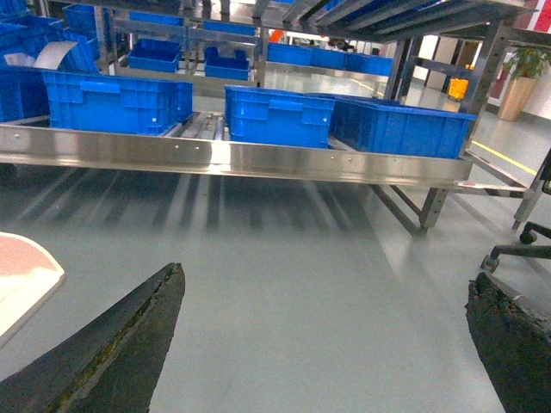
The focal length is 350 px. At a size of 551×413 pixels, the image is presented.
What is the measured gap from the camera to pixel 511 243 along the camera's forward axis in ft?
4.930

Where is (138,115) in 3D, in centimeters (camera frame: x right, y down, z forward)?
(-43.9, -30.0, 105.1)

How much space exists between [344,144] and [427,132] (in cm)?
32.5

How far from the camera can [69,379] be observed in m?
0.060

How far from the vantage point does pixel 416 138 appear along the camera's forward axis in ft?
3.816

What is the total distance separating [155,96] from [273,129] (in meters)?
0.369

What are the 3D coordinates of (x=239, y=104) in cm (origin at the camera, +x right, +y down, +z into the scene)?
(-12.7, -32.8, 103.4)

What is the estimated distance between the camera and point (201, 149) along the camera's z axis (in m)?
1.014

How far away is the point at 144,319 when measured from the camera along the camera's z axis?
3.07 inches

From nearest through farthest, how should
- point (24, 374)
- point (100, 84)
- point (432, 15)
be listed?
1. point (24, 374)
2. point (100, 84)
3. point (432, 15)

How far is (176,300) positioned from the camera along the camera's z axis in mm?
101

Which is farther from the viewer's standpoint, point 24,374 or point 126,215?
point 126,215

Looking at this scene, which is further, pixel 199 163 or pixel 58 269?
pixel 199 163

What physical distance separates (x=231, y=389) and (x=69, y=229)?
0.812 meters

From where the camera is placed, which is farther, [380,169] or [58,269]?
[380,169]

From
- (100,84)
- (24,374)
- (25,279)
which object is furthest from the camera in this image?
(100,84)

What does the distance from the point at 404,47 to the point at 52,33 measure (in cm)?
154.9

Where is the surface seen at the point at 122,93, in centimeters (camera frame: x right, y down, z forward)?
(-47.0, -35.6, 101.3)

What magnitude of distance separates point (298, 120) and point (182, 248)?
555mm

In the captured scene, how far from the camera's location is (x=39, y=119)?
42.69 inches

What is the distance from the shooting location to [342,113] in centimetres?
141.9

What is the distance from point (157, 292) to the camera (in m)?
0.085

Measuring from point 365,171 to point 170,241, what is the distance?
2.272 ft
